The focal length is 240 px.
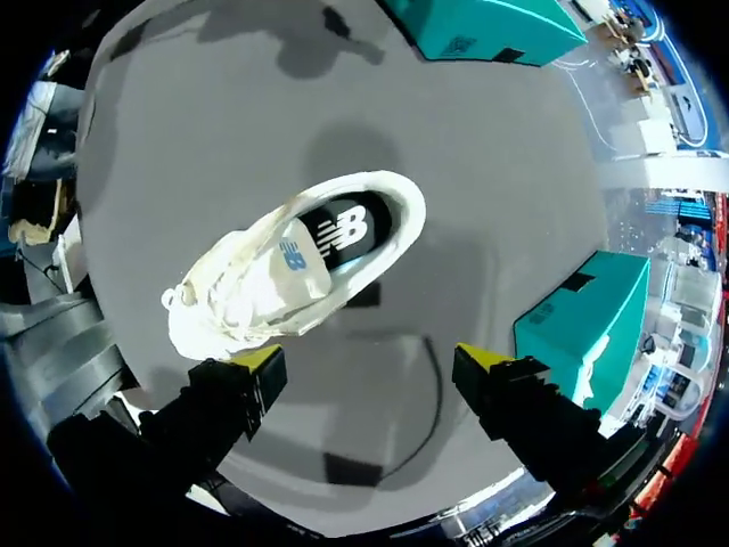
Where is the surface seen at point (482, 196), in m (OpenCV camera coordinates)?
(0.143, -0.084, 0.277)

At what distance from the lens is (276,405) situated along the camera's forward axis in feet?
0.884

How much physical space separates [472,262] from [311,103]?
0.898 feet

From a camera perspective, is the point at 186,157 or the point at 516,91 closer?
the point at 186,157

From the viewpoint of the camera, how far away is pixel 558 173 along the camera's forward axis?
11.69 inches

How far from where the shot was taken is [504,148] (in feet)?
0.898

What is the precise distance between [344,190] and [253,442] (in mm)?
393

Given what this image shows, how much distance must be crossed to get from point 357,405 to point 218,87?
0.461m

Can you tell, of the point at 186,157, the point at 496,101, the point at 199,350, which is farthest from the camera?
the point at 496,101

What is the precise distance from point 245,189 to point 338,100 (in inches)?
5.75

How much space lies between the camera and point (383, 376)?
0.289m

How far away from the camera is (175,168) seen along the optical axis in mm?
207

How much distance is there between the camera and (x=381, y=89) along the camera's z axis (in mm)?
238

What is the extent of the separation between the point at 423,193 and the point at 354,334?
181 mm

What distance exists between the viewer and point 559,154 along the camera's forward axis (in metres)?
0.293

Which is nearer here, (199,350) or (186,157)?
(199,350)

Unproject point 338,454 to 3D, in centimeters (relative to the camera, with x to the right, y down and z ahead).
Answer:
(-5.0, 31.2, 30.0)

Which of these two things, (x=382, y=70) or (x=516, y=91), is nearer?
(x=382, y=70)

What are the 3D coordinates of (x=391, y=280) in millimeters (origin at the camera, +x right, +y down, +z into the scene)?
(24, 21, 272)

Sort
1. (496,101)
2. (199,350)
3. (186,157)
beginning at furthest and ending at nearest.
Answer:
(496,101), (186,157), (199,350)

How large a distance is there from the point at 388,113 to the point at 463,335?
29.7cm

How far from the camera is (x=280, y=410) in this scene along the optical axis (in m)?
0.272

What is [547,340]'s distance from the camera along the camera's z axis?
245mm
